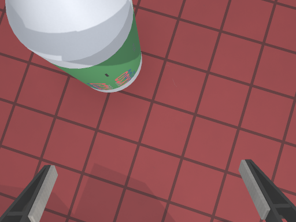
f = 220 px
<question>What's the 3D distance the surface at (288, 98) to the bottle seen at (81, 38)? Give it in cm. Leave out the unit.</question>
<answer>19.6</answer>
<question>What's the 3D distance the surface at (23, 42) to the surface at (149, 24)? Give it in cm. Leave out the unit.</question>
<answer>13.5</answer>
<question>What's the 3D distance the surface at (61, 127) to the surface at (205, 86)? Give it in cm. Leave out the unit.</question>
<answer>14.5</answer>
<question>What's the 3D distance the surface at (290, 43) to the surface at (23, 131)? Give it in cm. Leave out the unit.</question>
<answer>27.1</answer>
